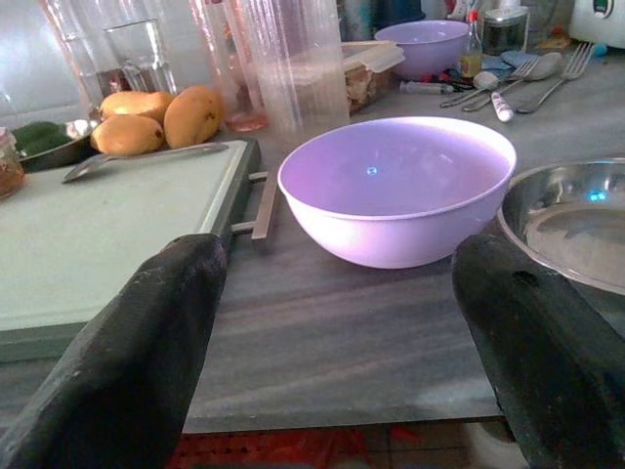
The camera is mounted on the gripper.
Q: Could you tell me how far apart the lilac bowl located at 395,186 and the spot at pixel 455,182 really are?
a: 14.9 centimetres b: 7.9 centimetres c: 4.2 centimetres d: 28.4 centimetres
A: c
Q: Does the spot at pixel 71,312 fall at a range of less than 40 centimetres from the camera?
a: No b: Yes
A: b
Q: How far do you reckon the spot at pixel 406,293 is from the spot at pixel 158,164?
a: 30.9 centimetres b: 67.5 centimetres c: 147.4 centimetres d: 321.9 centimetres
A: a
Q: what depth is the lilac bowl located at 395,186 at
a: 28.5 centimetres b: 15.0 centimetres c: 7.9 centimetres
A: a
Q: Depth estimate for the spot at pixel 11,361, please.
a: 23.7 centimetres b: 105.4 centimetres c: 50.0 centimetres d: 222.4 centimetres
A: a
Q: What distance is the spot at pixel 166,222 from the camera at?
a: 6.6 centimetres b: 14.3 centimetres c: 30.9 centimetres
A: c
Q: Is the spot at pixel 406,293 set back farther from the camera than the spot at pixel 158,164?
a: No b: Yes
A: a
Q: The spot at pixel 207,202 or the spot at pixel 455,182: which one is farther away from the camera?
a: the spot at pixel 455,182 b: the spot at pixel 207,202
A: b
